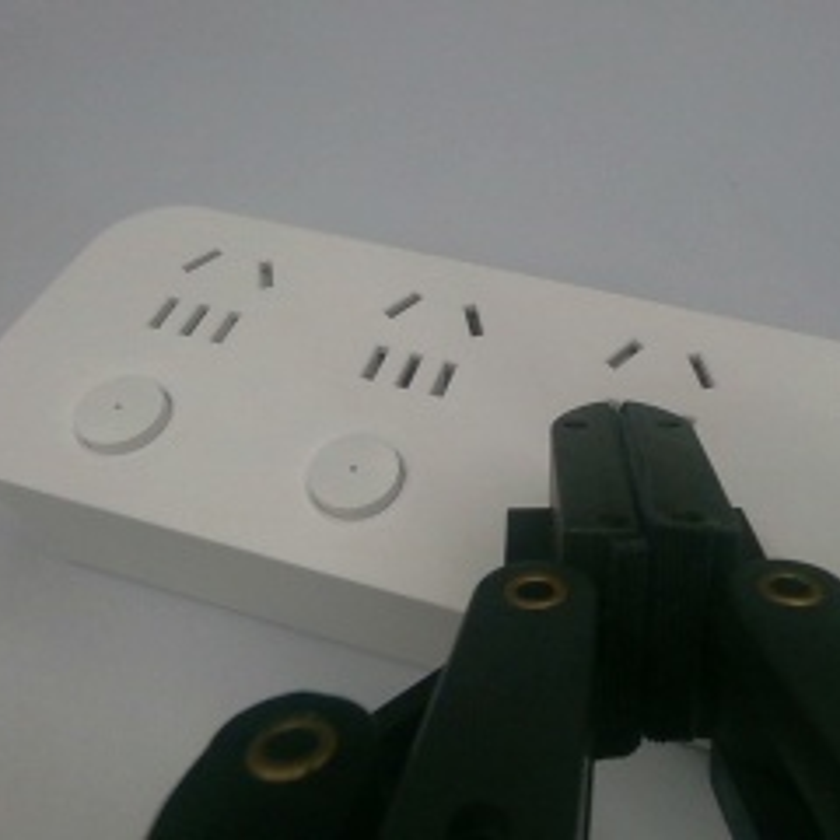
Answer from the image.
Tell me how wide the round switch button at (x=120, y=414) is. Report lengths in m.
I'd say 0.015 m.
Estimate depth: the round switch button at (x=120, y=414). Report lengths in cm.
Somewhere near 12.5 cm.
